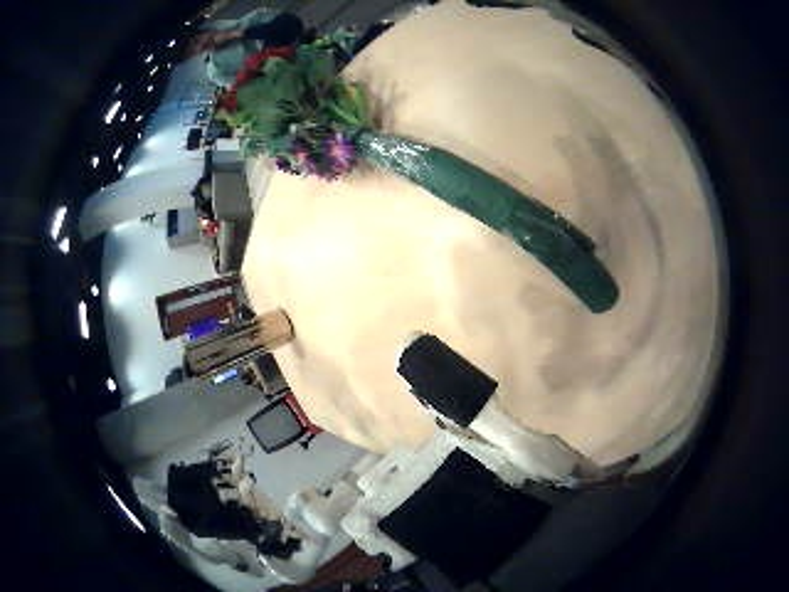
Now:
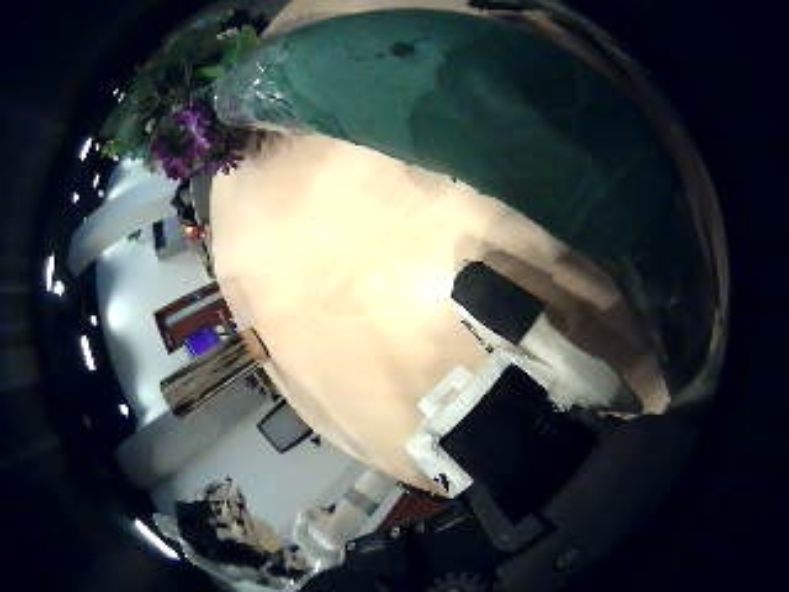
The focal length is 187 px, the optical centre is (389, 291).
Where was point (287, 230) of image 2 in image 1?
[366, 226]
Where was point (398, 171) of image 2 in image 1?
[443, 206]
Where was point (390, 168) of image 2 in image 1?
[440, 204]
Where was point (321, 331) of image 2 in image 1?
[375, 293]
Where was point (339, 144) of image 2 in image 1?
[415, 187]
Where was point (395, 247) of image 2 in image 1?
[438, 238]
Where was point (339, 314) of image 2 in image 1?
[395, 277]
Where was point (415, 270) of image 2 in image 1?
[446, 249]
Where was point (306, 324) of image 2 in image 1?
[362, 290]
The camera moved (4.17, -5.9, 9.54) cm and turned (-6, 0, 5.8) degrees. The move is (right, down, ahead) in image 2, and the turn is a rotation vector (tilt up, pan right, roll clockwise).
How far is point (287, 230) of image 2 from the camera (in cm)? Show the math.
In image 1: (366, 226)
Lens distortion: too large to triangulate
Depth by eye ≈ 13.5 cm
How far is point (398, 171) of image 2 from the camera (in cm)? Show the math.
In image 1: (443, 206)
Lens distortion: too large to triangulate
Depth by eye ≈ 7.1 cm
